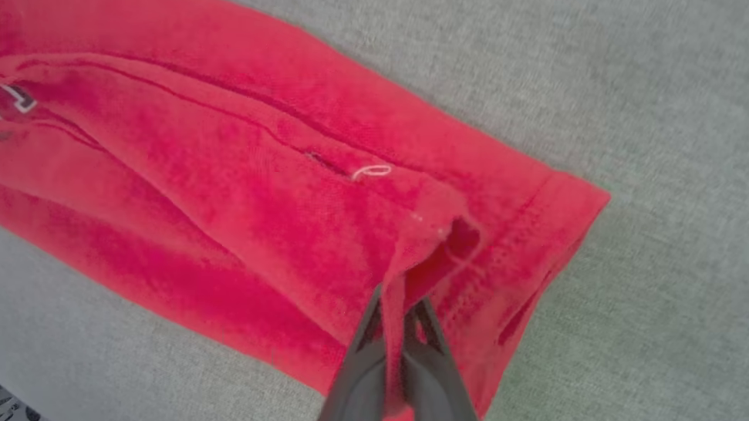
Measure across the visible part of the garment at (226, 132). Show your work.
Physical size ≈ 13.0 cm
Edge pixels: (136, 302), (285, 24)
Size in the image = √((285 - 136)² + (302 - 24)²) = 315 px
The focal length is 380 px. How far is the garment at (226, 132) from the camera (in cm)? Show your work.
Distance from the camera = focal length × physical size / size in the image = 380 × 13.0 / 315 = 15.7 cm
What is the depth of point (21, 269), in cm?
18.5
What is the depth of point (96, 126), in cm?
15.4
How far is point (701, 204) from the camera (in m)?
0.127
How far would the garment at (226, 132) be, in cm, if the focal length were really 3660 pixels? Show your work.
Distance from the camera = focal length × physical size / size in the image = 3660 × 13.0 / 315 = 151.0 cm
